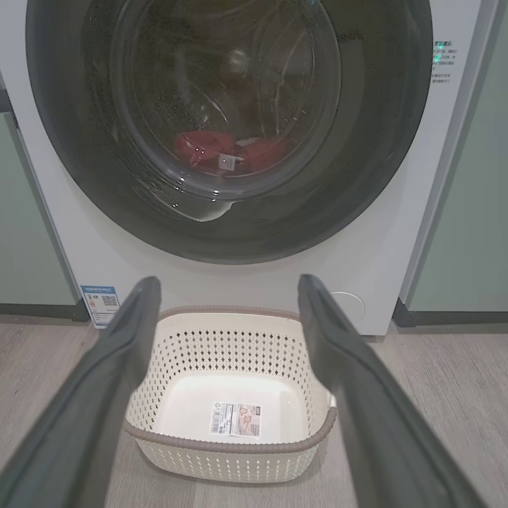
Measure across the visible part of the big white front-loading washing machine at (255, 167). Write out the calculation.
Actual size: about 61.8 cm
Endpoints: (32, 167), (437, 167)
Size in the image = 437 - 32 = 405 px
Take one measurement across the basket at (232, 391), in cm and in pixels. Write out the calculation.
Actual size: about 26.3 cm
Endpoints: (225, 480), (239, 309)
Size in the image = sqrt((239 - 225)^2 + (480 - 309)^2) = 172 px
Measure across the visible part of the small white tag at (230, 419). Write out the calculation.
Actual size: about 8.5 cm
Endpoints: (212, 418), (260, 421)
Size in the image = sqrt((260 - 212)^2 + (421 - 418)^2) = 48 px
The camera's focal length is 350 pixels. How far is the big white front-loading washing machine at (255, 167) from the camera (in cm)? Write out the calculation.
Distance = focal length * actual size / size in the image = 350 * 61.8 / 405 = 53.4 cm
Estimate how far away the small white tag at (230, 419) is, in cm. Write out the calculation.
Distance = focal length * actual size / size in the image = 350 * 8.5 / 48 = 62.0 cm
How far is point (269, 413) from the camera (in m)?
0.613
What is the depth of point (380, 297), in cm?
65.6
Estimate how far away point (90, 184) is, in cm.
51.5
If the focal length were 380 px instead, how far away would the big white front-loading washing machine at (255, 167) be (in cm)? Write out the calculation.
Distance = focal length * actual size / size in the image = 380 * 61.8 / 405 = 58.0 cm
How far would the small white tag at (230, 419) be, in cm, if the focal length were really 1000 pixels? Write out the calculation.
Distance = focal length * actual size / size in the image = 1000 * 8.5 / 48 = 177.1 cm
